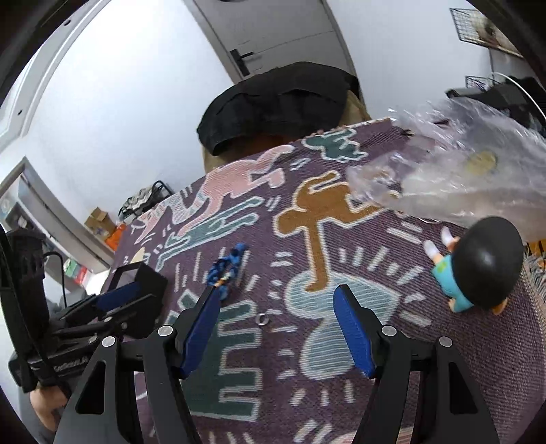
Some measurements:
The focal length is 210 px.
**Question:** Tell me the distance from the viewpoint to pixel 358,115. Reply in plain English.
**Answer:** 18.4 in or so.

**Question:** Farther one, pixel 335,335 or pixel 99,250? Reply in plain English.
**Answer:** That would be pixel 99,250.

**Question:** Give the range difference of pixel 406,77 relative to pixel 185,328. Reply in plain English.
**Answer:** I'd say 22.6 in.

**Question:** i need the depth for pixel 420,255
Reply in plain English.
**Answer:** Close to 7.0 in.

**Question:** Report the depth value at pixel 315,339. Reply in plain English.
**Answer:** Around 6.9 in.

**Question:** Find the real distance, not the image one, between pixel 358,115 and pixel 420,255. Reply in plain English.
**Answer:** That's roughly 17.9 in.

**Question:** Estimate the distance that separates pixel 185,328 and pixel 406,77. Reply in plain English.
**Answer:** That's roughly 46.9 in.

